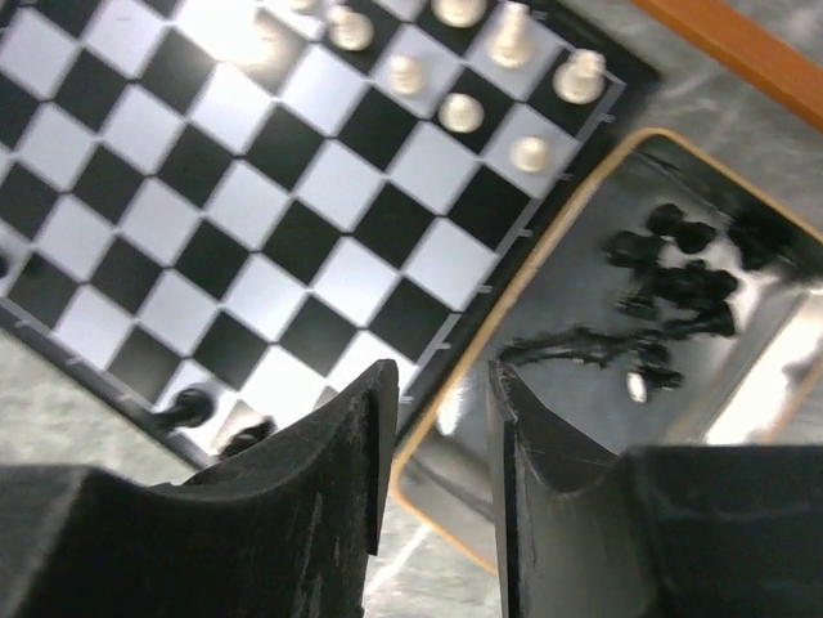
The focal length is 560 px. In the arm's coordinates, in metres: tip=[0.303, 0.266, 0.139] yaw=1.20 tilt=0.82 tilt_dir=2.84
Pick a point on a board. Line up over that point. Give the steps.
Board: at (261, 234)
Going straight down, the gripper lands at: (469, 333)
Gap right in the picture ~ -0.099 m
Gap up in the picture ~ 0.046 m
Picture right, in the arm's axes = (cos(yaw), sin(yaw)) = (cos(1.20), sin(1.20)) = (0.362, 0.932)
Picture up, in the arm's axes = (-sin(yaw), cos(yaw)) = (-0.932, 0.362)
Move = gap right * picture right + gap up * picture up = -0.099 * (0.362, 0.932) + 0.046 * (-0.932, 0.362) = (-0.079, -0.076) m
Goal = tip + move = (0.303, 0.266) + (-0.079, -0.076) = (0.224, 0.190) m
Distance to move = sqrt((-0.079)**2 + (-0.076)**2) = 0.110 m
Already lined up (within 0.02 m)? 0.110 >= 0.02, so no
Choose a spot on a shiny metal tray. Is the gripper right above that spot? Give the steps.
Shiny metal tray: at (803, 299)
Going straight down, the gripper lands at: (469, 333)
Gap right in the picture ~ 0.158 m
Gap up in the picture ~ 0.016 m
Picture right, in the arm's axes = (cos(yaw), sin(yaw)) = (cos(1.20), sin(1.20)) = (0.362, 0.932)
Picture up, in the arm's axes = (-sin(yaw), cos(yaw)) = (-0.932, 0.362)
Move = gap right * picture right + gap up * picture up = 0.158 * (0.362, 0.932) + 0.016 * (-0.932, 0.362) = (0.042, 0.153) m
Goal = tip + move = (0.303, 0.266) + (0.042, 0.153) = (0.345, 0.419) m
Distance to move = sqrt(0.042**2 + 0.153**2) = 0.159 m
Lined up (within 0.02 m)? 0.159 >= 0.02, so no
